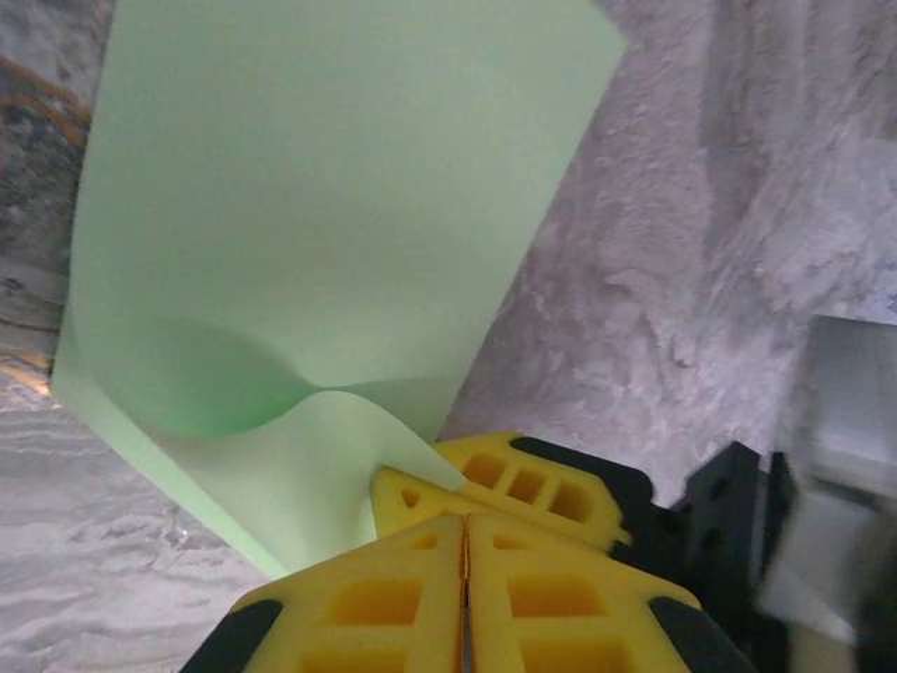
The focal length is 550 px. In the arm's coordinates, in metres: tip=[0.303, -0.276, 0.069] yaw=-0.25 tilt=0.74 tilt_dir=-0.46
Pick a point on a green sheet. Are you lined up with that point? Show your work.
Green sheet: at (318, 182)
Where the gripper would land if lowered vertically: (312, 398)
Error right in the picture ≈ 0.009 m
Error up in the picture ≈ 0.048 m
Picture right, in the arm's axes = (cos(yaw), sin(yaw)) = (cos(-0.25), sin(-0.25)) = (0.969, -0.247)
Picture up, in the arm's axes = (-sin(yaw), cos(yaw)) = (0.247, 0.969)
Move = error right · picture right + error up · picture up = 0.009 · (0.969, -0.247) + 0.048 · (0.247, 0.969) = (0.021, 0.044) m
Goal = tip + move = (0.303, -0.276) + (0.021, 0.044) = (0.324, -0.232) m
Length of the move = √(0.021² + 0.044²) = 0.049 m
Lined up (within 0.02 m)? 0.049 ≥ 0.02, so no
